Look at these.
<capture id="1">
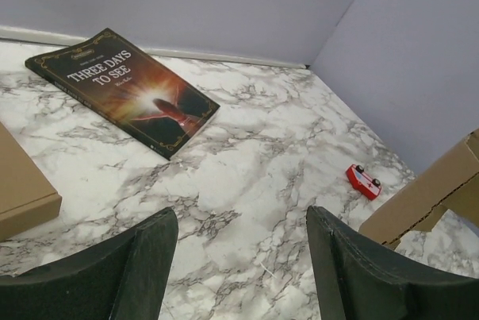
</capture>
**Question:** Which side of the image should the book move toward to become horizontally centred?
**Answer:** right

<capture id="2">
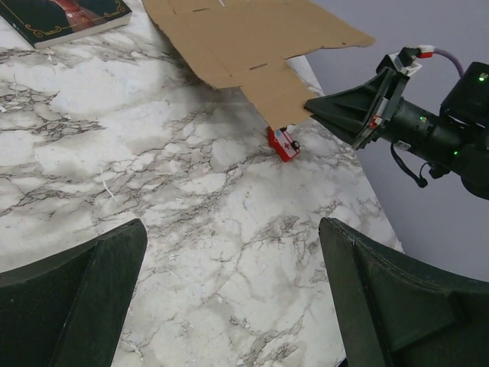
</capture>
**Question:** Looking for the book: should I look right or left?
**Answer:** left

